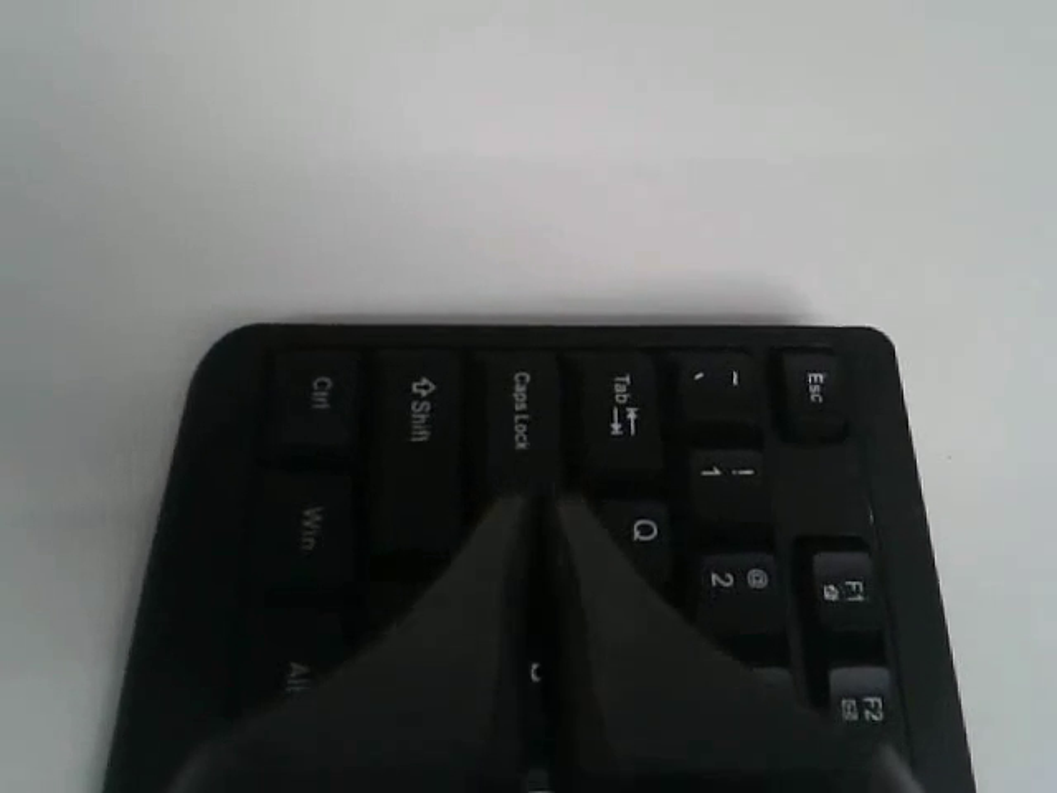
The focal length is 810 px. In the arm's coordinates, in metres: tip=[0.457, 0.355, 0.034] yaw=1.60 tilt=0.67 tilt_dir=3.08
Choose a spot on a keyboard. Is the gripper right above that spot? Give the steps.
Keyboard: pixel (739, 455)
Spot straight below the gripper: (514, 600)
Error right in the picture: about 0.040 m
Error up in the picture: about 0.026 m
Picture right, in the arm's axes = (cos(yaw), sin(yaw)) = (cos(1.60), sin(1.60)) = (-0.029, 1.000)
Picture up, in the arm's axes = (-sin(yaw), cos(yaw)) = (-1.000, -0.029)
Move = error right * picture right + error up * picture up = 0.040 * (-0.029, 1.000) + 0.026 * (-1.000, -0.029) = (-0.027, 0.039) m
Goal = tip + move = (0.457, 0.355) + (-0.027, 0.039) = (0.430, 0.394) m
Distance to move = sqrt((-0.027)^2 + 0.039^2) = 0.047 m
Lined up (within 0.02 m)? 0.047 >= 0.02, so no
